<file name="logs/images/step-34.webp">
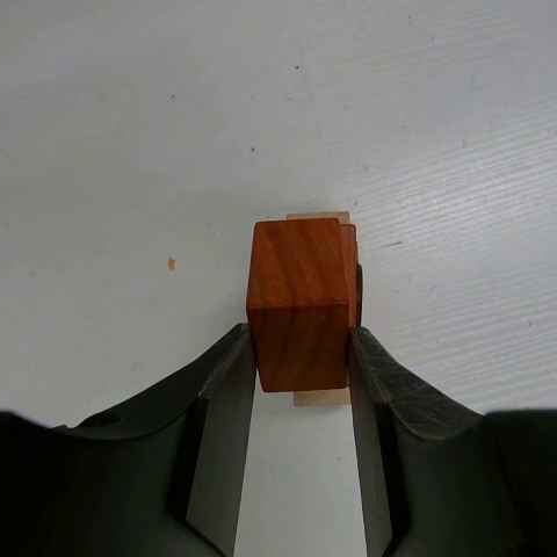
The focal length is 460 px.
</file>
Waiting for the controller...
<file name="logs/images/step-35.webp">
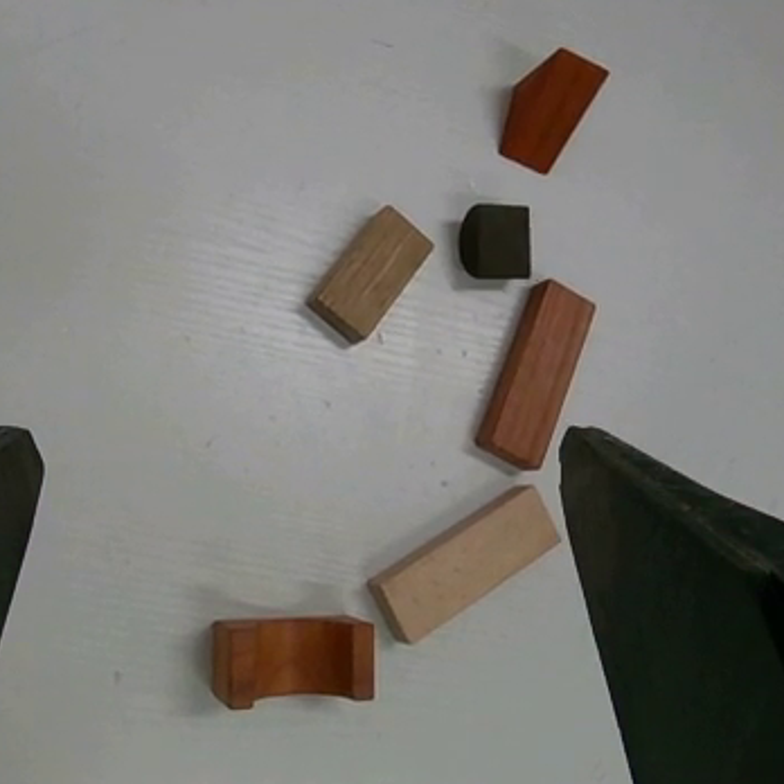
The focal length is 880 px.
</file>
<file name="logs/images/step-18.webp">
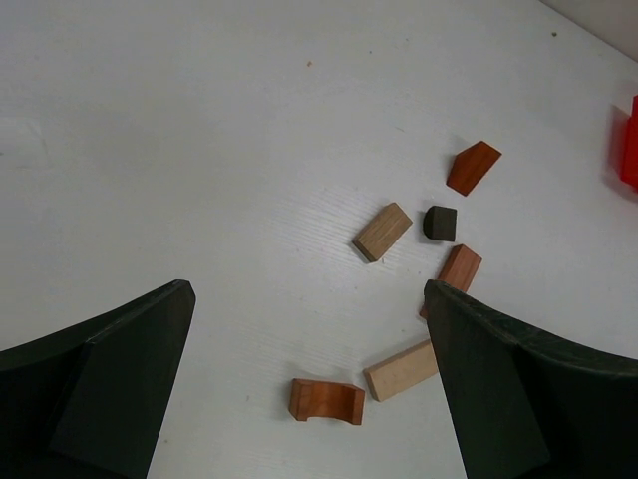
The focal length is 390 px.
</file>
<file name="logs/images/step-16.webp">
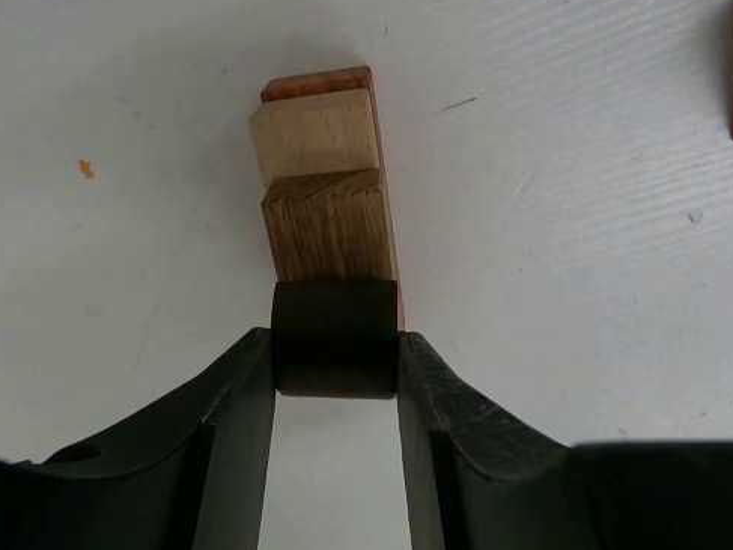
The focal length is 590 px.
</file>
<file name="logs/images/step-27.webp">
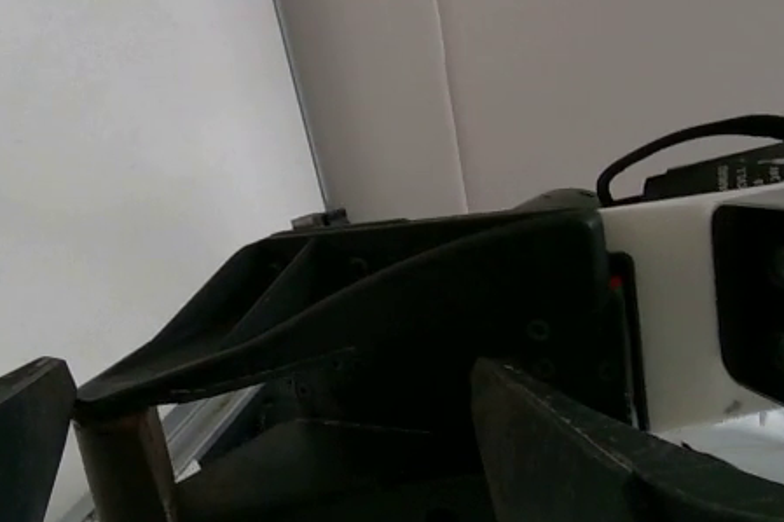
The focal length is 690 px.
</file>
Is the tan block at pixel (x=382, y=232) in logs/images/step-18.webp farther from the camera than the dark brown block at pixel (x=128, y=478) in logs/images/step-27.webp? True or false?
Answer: true
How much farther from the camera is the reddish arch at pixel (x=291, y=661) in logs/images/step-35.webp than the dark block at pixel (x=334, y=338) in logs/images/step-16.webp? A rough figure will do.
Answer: 214 millimeters
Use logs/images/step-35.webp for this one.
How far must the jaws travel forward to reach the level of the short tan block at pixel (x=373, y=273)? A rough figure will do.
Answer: 193 millimeters
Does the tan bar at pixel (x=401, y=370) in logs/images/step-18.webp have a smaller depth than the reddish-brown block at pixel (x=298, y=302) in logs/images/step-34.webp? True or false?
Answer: false
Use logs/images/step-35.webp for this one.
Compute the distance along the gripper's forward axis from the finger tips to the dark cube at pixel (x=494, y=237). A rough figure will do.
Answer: 220 millimeters
